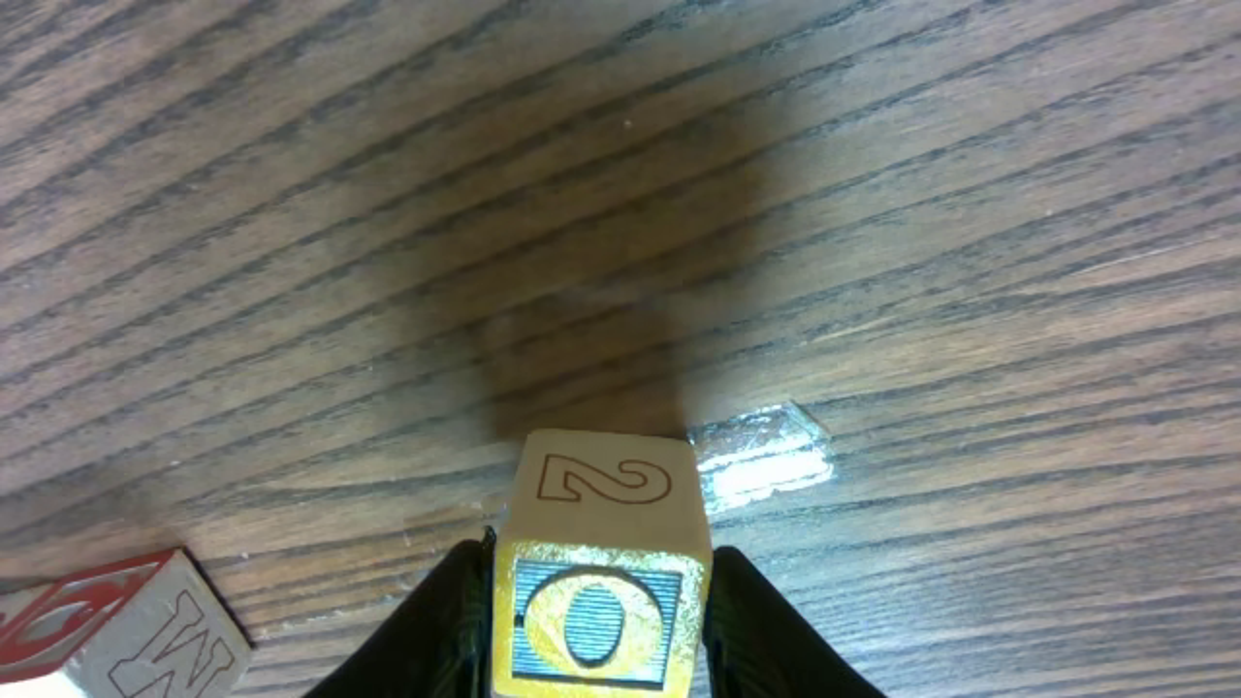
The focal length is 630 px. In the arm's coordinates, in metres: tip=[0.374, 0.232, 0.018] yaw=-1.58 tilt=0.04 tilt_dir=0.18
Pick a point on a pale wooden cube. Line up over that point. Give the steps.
Pale wooden cube: at (605, 536)
Going straight down, the gripper lands at: (613, 577)
Gap right in the image: about -0.001 m
Gap up in the image: about 0.010 m
Image right, in the arm's axes = (cos(yaw), sin(yaw)) = (cos(-1.58), sin(-1.58)) = (-0.009, -1.000)
Image up, in the arm's axes = (-sin(yaw), cos(yaw)) = (1.000, -0.009)
Move = gap right * image right + gap up * image up = -0.001 * (-0.009, -1.000) + 0.010 * (1.000, -0.009) = (0.010, 0.001) m
Target = tip + move = (0.374, 0.232) + (0.010, 0.001) = (0.384, 0.233) m
Distance to move = sqrt(0.010^2 + 0.001^2) = 0.010 m
Lined up before moving (within 0.02 m)? 0.010 < 0.02, so yes
